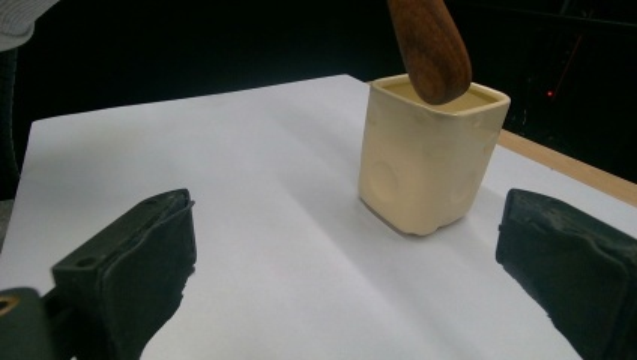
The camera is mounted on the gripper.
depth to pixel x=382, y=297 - 8.6 in
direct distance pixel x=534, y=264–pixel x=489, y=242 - 8.4 in
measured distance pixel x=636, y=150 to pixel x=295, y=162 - 60.8 in
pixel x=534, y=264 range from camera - 2.9 in
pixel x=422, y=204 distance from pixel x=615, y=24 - 38.1 in
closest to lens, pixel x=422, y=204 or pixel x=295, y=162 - pixel x=422, y=204
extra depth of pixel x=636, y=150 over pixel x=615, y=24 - 17.3 in
